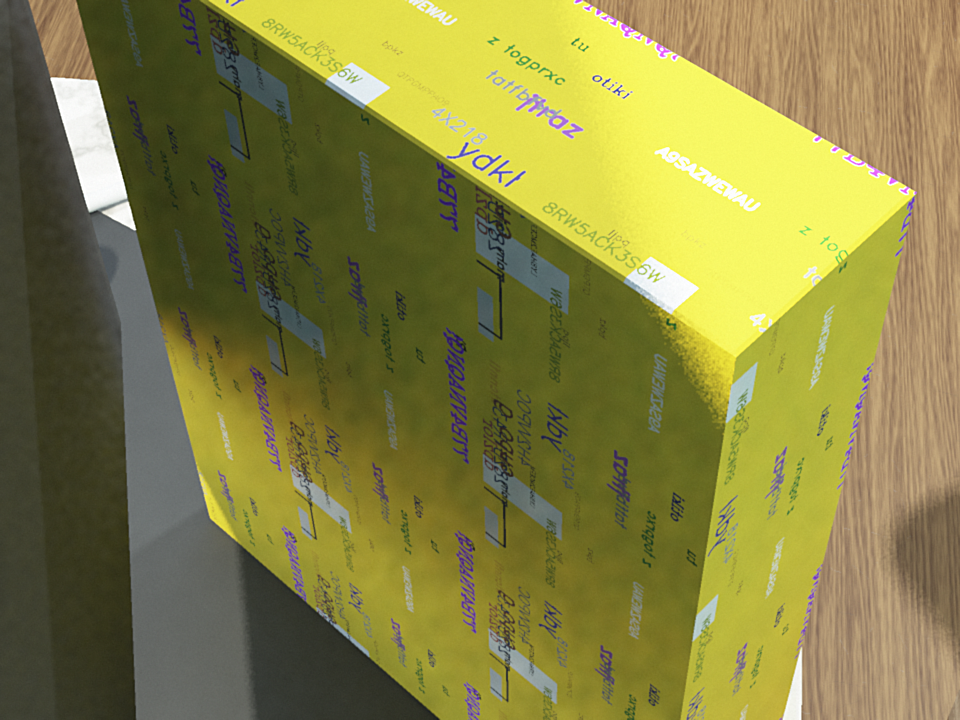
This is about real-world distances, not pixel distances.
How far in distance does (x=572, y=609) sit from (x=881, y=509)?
44.13 inches

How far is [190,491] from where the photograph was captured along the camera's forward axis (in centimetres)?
62.1

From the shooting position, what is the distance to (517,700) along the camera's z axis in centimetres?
49.8

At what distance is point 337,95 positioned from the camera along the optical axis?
36.2 centimetres

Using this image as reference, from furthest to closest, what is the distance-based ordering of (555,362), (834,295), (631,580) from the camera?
(631,580) > (555,362) > (834,295)

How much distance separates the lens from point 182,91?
0.416 meters

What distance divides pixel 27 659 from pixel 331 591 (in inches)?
9.83

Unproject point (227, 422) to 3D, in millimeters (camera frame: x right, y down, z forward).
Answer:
(-81, 20, 537)

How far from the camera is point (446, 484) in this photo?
1.450ft

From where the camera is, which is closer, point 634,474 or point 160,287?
point 634,474

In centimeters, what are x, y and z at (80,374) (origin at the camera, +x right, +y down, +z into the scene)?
(-10.3, 0.4, 43.2)

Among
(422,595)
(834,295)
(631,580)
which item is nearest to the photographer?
(834,295)

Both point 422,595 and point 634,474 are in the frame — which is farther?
point 422,595

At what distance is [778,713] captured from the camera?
0.504 m

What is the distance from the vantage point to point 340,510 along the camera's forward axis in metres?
0.511

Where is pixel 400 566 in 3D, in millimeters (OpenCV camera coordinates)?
(-24, 62, 502)

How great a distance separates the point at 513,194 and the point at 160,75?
0.407ft

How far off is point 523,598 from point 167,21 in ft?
0.574

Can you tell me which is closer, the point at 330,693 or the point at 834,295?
the point at 834,295

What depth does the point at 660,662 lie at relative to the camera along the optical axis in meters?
0.412

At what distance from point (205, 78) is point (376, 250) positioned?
0.060 metres

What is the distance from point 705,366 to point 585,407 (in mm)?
48

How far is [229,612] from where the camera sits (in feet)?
1.929
